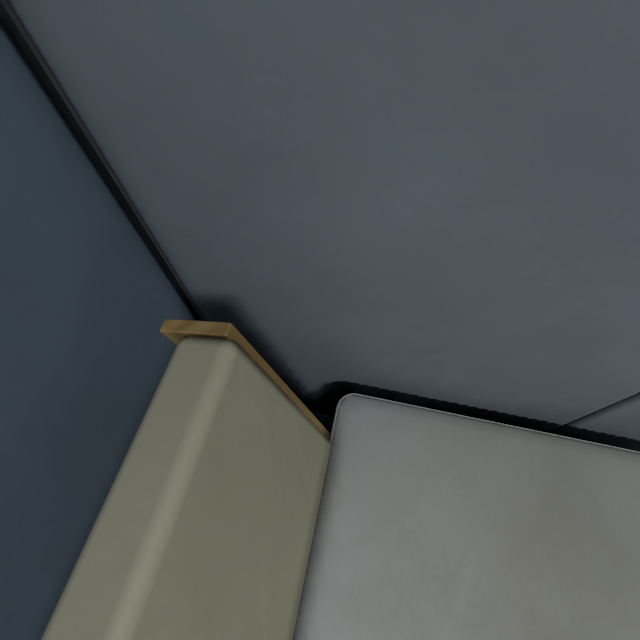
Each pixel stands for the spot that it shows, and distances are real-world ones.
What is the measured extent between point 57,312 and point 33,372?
66 millimetres

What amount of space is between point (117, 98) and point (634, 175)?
0.457 m

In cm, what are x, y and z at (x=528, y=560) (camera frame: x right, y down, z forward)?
(34.2, 39.5, 58.7)

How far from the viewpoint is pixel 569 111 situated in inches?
10.32

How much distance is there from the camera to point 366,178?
13.78 inches

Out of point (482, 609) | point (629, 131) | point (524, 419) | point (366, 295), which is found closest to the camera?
point (629, 131)

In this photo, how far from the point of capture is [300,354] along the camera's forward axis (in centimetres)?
76.7

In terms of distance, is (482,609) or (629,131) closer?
(629,131)

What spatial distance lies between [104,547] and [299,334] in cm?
44.8

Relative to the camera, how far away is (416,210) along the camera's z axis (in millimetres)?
370

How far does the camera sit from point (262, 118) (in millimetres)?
320

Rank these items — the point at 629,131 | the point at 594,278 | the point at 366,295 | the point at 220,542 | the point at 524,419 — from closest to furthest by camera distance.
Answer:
the point at 629,131 < the point at 220,542 < the point at 594,278 < the point at 366,295 < the point at 524,419

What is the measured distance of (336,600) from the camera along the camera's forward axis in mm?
566

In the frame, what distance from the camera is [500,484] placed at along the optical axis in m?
0.641

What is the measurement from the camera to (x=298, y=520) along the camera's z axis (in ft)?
1.813

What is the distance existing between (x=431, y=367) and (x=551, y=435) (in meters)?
0.272

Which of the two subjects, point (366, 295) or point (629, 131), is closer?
point (629, 131)

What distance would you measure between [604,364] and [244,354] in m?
0.535

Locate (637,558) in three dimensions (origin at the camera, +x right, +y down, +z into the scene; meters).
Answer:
(0.518, 0.389, 0.583)

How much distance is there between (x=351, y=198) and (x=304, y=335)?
351 millimetres

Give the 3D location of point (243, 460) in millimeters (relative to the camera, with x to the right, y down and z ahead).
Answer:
(-83, 153, 389)

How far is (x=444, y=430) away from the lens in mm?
693
